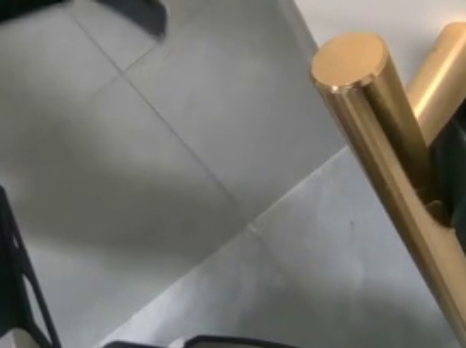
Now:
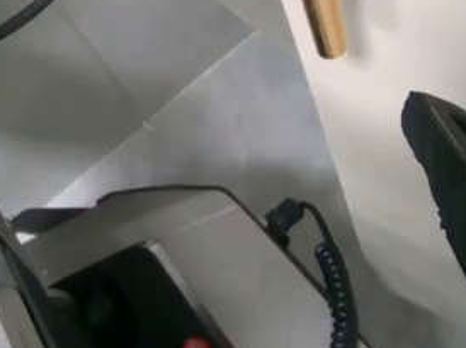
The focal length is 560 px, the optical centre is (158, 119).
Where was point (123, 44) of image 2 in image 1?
[232, 147]
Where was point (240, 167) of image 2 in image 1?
[354, 287]
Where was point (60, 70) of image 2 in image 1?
[165, 172]
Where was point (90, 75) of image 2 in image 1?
[196, 176]
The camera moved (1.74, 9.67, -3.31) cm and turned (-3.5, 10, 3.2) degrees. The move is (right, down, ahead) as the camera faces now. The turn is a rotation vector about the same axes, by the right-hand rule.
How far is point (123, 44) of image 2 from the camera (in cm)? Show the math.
In image 1: (232, 147)
Lens distortion: small
Corrected for the turn = (232, 147) rotated by (3.5, -10, -3.2) degrees = (134, 111)
Parallax in y = 111 − 44 = 67 px
Pixels from centre = 111 − 119 = -8 px
Depth = (focal length × move down − pixels from centre × move ahead) ÷ parallax = (560 × 9.67 − (-8) × (-3.31)) ÷ 67 = (5415.2 − 26.48) ÷ 67 = 5388.72 ÷ 67 = 80.4 cm
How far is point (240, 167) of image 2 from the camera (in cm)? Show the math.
In image 1: (354, 287)
Lens distortion: small
Corrected for the turn = (354, 287) rotated by (3.5, -10, -3.2) degrees = (255, 236)
Parallax in y = 236 − 167 = 69 px
Pixels from centre = 236 − 119 = 117 px
Depth = (focal length × move down − pixels from centre × move ahead) ÷ parallax = (560 × 9.67 − 117 × (-3.31)) ÷ 69 = (5415.2 − (-387.27)) ÷ 69 = 5802.47 ÷ 69 = 84.1 cm
